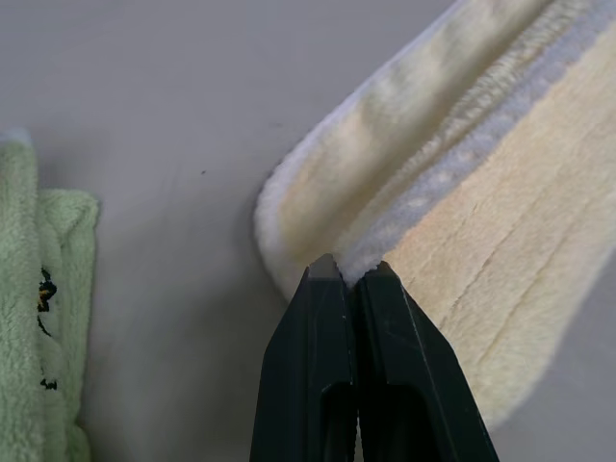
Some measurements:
camera to the pale green folded cloth seen at (38,337) distance pls
In centimetres, please. Round it. Return JSON. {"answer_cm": 12}
Between the spot at pixel (526,320) and the spot at pixel (54,240), what's closest to the camera? Return JSON. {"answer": "spot at pixel (526,320)"}
Depth ordering question: the spot at pixel (508,170) in front of the spot at pixel (91,273) relative to the camera? Return JSON. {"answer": true}
If I'm looking through this camera, how far away is the spot at pixel (445,322)? In centimetres, please. Round it. Return JSON. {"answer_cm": 11}
What's the z-distance of the spot at pixel (475,268) from the camera? In centimetres, please. Round it. Return JSON. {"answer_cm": 11}
what depth is the spot at pixel (155,156) at
In centimetres, please. Round it. Return JSON. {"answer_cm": 18}
How far apart, point to point, are the spot at pixel (475,268) and the spot at pixel (91,273)? In centimetres, please. Round it. Return JSON. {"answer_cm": 15}
Kindly provide the distance between the pale green folded cloth seen at (38,337) and the spot at pixel (155,156). In centimetres, please. Round it. Return JSON. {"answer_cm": 10}
